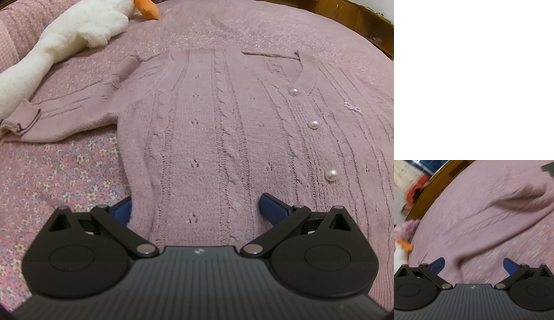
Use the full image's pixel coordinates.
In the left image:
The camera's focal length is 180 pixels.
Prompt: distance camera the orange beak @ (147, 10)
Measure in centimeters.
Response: 52.1 cm

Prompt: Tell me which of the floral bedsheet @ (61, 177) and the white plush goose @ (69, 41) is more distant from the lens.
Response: the white plush goose

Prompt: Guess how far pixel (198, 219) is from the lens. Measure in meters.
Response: 0.137 m

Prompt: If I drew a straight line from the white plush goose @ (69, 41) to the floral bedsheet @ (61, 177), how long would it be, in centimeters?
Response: 44.2 cm

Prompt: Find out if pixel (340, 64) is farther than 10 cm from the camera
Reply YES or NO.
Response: YES

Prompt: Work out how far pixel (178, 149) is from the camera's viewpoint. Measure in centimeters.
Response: 17.6 cm

